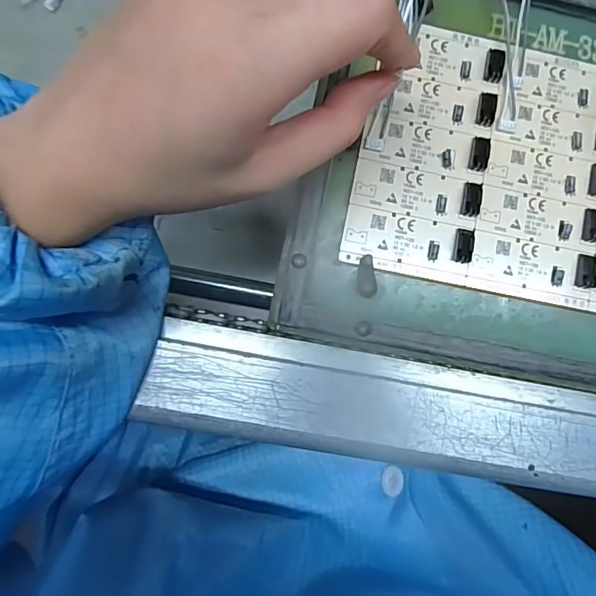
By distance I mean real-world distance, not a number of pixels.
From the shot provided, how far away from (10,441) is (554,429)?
23.1cm

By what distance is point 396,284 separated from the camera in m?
0.23

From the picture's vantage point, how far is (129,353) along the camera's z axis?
8.55 inches

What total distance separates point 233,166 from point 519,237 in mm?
156

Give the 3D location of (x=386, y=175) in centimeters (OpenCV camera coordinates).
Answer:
(4.6, -6.3, 23.4)

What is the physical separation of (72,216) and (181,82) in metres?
0.06

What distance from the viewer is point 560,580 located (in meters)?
0.28

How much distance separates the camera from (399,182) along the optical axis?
0.23 meters

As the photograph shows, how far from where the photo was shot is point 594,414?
0.731 feet

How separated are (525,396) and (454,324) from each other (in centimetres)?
4.8

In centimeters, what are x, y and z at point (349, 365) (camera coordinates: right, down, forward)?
(2.6, 3.1, 22.9)

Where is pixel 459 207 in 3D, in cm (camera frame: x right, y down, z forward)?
(8.3, -4.7, 23.2)

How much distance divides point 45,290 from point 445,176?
0.18m

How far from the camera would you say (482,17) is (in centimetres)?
23.1

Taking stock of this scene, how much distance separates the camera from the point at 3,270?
15.5cm

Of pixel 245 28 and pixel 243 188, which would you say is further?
pixel 243 188

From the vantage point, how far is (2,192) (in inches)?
6.34

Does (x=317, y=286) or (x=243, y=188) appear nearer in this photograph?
(x=243, y=188)

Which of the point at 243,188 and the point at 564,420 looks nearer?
the point at 243,188

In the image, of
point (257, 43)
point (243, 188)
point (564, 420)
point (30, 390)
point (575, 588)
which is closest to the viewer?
point (257, 43)

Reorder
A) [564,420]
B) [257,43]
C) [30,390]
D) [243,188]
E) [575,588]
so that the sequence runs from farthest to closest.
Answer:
[575,588]
[564,420]
[30,390]
[243,188]
[257,43]

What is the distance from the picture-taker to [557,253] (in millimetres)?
229

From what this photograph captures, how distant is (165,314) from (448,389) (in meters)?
0.14
